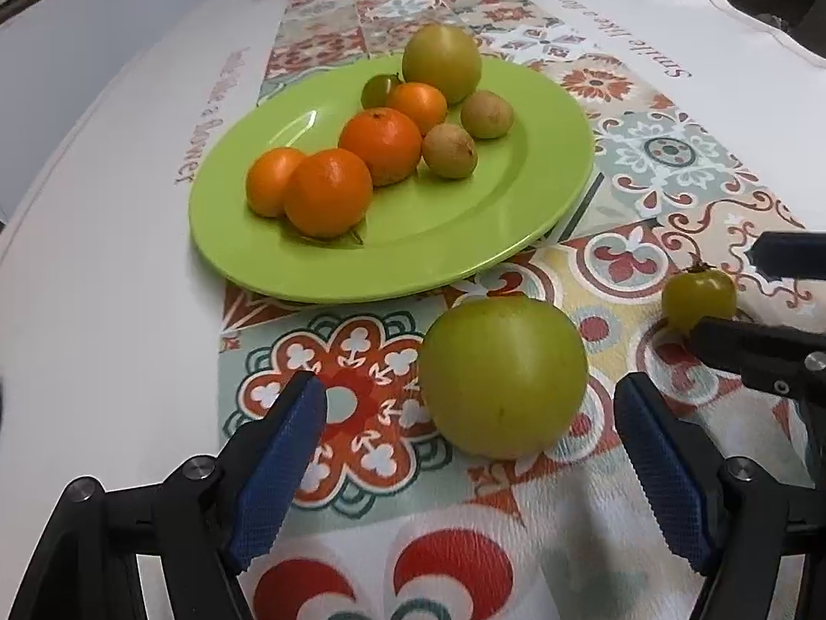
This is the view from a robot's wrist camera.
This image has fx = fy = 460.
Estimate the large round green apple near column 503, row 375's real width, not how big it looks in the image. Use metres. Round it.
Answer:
0.05 metres
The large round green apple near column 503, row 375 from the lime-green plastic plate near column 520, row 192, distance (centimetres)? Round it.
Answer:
11 centimetres
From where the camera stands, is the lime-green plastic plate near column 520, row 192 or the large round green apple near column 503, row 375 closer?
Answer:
the large round green apple
